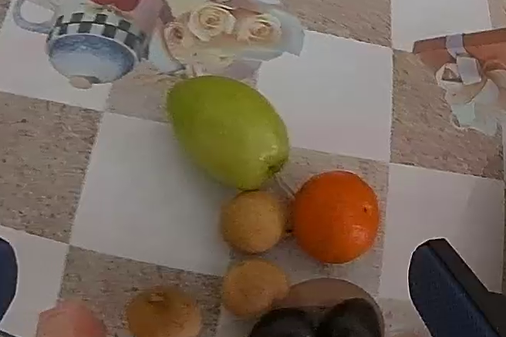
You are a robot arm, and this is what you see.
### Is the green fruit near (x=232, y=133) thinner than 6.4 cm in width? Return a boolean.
true

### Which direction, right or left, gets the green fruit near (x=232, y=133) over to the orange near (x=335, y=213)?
right

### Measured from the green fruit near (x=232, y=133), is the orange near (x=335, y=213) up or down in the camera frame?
down

